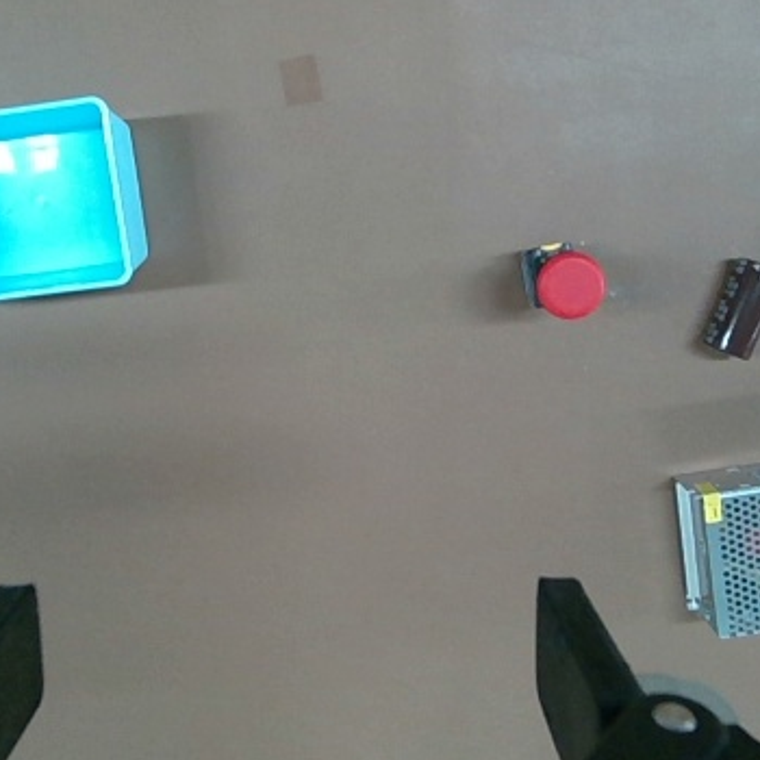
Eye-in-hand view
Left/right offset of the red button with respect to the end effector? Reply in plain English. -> The left/right displacement of the red button relative to the tool tip is 0.138 metres right.
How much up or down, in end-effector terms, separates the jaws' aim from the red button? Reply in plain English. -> On the wrist cam picture, the red button is away from where the fingers aim, vertically, by 0.033 metres up.
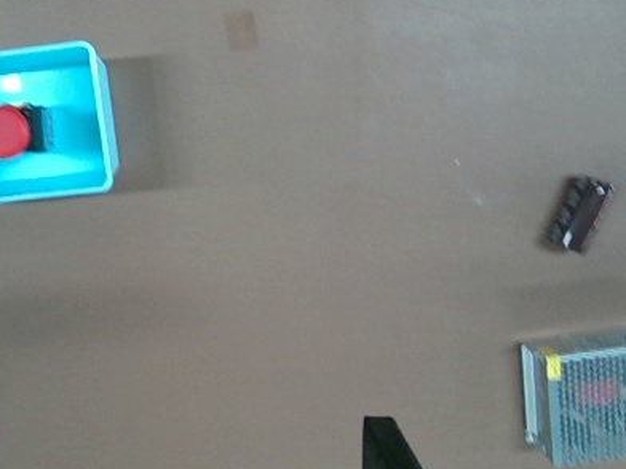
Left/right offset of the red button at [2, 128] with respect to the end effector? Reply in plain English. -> The left/right displacement of the red button at [2, 128] relative to the tool tip is 0.149 metres left.
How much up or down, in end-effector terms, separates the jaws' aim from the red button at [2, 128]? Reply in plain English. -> On the wrist cam picture, the red button at [2, 128] is away from where the fingers aim, vertically, by 0.089 metres up.
